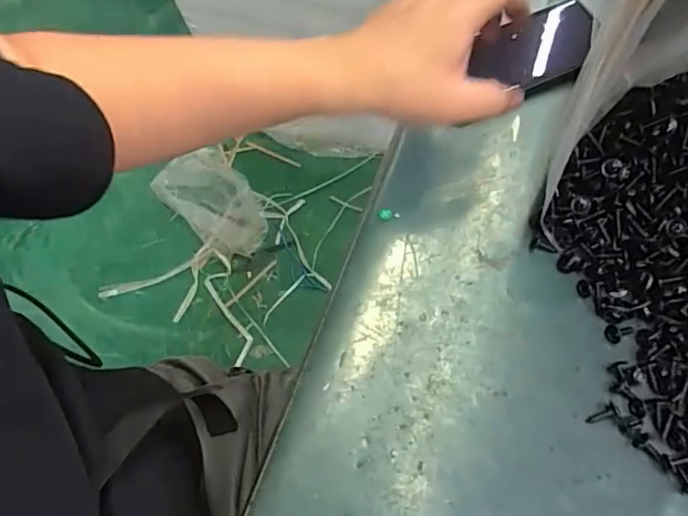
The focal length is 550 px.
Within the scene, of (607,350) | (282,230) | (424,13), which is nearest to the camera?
(424,13)

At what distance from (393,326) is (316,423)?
89 mm

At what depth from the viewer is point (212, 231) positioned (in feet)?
4.287

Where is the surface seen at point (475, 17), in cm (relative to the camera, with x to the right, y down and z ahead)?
(8.5, -15.6, 35.9)

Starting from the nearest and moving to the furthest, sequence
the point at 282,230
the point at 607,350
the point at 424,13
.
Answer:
the point at 424,13, the point at 607,350, the point at 282,230

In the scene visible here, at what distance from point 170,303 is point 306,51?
3.177 feet

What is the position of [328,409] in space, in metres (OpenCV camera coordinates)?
(-0.011, 0.105, 0.382)

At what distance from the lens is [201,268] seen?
1.267 meters

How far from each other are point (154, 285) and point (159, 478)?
0.932 metres

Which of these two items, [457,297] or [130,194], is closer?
[457,297]

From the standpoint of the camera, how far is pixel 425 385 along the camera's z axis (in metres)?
0.388

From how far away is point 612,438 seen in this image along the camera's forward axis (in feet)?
1.203

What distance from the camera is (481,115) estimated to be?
387mm

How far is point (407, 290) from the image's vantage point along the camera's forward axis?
419 mm

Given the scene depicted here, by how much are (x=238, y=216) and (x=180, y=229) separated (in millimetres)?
146

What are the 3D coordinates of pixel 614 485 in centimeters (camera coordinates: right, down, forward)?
(17.3, 14.6, 35.5)

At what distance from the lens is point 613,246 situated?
1.310ft

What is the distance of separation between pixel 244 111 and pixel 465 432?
0.269 m

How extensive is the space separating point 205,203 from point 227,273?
0.189 meters

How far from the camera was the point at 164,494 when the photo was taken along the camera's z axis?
38.9 centimetres

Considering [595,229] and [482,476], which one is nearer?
[482,476]

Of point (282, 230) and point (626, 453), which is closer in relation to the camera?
point (626, 453)

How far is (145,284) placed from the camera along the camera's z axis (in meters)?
1.269
